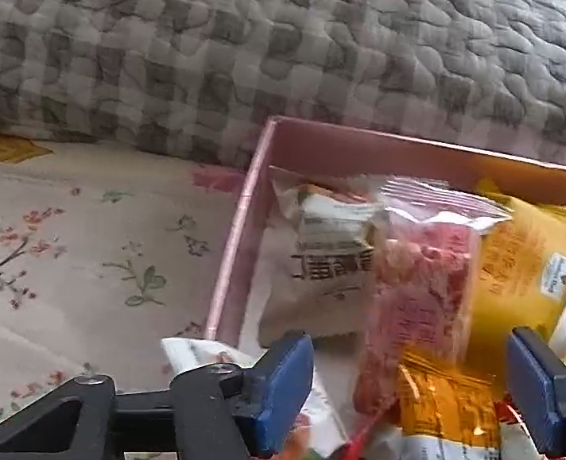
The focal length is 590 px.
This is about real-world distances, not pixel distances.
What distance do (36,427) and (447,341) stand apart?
0.152 metres

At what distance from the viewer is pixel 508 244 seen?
24.2cm

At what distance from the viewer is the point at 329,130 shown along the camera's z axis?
0.283 meters

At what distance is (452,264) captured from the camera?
0.663 ft

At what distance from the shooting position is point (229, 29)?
0.296 meters

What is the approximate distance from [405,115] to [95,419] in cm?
24.4

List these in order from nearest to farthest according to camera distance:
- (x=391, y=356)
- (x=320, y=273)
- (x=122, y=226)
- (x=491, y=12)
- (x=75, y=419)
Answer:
(x=75, y=419), (x=391, y=356), (x=320, y=273), (x=122, y=226), (x=491, y=12)

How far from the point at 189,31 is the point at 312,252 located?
0.140 meters

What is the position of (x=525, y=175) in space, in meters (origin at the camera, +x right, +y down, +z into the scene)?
(0.121, -0.027, 0.279)

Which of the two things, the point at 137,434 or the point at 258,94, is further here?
the point at 258,94

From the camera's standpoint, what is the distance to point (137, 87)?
0.302 meters

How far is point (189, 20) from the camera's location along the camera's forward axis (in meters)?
0.296

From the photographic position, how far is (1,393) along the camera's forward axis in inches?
8.82

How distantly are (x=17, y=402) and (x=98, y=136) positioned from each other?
15.3 cm

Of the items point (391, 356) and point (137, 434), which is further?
point (391, 356)

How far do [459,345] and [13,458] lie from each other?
168 mm

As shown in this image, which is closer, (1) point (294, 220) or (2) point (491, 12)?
(1) point (294, 220)

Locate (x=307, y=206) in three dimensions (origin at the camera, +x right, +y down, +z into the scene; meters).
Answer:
(0.010, -0.010, 0.241)

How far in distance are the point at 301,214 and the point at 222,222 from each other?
0.192ft

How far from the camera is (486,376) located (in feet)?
0.707

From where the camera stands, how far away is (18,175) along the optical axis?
11.64 inches

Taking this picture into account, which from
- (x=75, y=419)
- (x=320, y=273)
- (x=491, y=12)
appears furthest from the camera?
(x=491, y=12)

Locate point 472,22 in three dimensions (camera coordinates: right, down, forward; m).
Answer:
(0.105, -0.119, 0.311)
